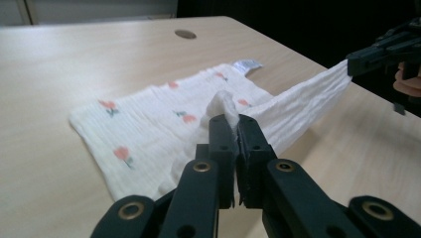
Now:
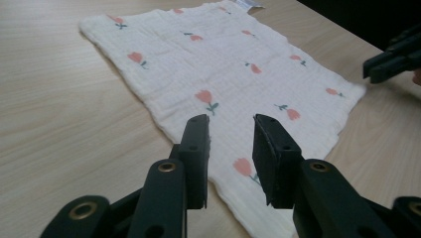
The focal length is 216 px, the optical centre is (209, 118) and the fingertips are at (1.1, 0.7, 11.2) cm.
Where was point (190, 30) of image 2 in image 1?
[183, 108]
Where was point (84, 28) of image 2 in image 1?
[74, 120]
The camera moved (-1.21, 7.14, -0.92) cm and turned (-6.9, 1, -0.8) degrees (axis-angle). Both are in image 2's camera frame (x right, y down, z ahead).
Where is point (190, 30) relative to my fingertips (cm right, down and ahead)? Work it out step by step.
In image 1: (183, 108)
Lens distortion: small
Without the rotation = (183, 108) rotated by (6.9, -1, 0.8) degrees = (179, 81)
Parallax in y = 81 - 30 = 51 px
Pixels from centre = 81 - 118 = -37 px
Depth = (focal length · move down - pixels from centre · move ahead) / parallax = (216 · 7.14 - (-37) · (-0.92)) / 51 = (1542.24 - 34.04) / 51 = 1508.2 / 51 = 29.6 cm
Right of the camera ≈ -2.7 cm
Down from the camera ≈ -12.2 cm
From the fingertips = (right, down, depth) - fingertips = (-2.7, -12.2, 29.6) - (1.1, 0.7, 11.2) = (-3.8, -12.9, 18.4) cm
Is that point where the fingertips would close? no
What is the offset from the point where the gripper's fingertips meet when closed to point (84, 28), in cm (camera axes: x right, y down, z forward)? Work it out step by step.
In image 1: (74, 120)
Lens distortion: small
Without the rotation = (74, 120) rotated by (6.9, -1, 0.8) degrees = (68, 92)
Parallax in y = 92 - 28 = 64 px
Pixels from centre = 92 - 118 = -26 px
Depth = (focal length · move down - pixels from centre · move ahead) / parallax = (216 · 7.14 - (-26) · (-0.92)) / 64 = (1542.24 - 23.92) / 64 = 1518.32 / 64 = 23.7 cm
Right of the camera ≈ -13.8 cm
Down from the camera ≈ -10.1 cm
From the fingertips = (right, down, depth) - fingertips = (-13.8, -10.1, 23.7) - (1.1, 0.7, 11.2) = (-14.9, -10.8, 12.5) cm
Is that point where the fingertips would close? no
